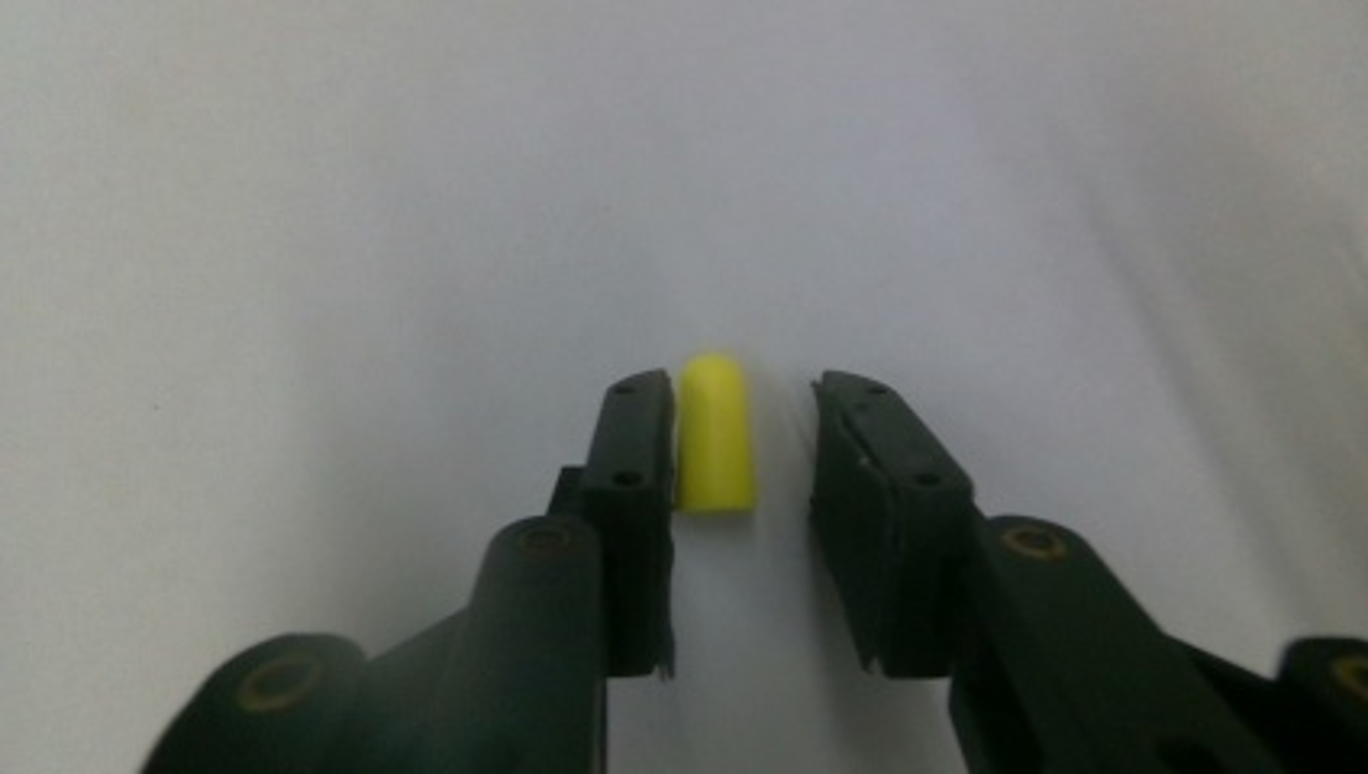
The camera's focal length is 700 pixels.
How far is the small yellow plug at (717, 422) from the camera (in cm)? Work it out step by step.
True size ≈ 2.3 cm
Endpoints: (717, 353), (717, 511)
Size in pixels = 511 - 353 = 158 px
Depth = focal length * true size / size in pixels = 700 * 2.3 / 158 = 10.2 cm
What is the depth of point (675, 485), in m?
0.10
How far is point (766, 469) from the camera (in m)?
0.11
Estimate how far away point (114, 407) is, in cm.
12.6
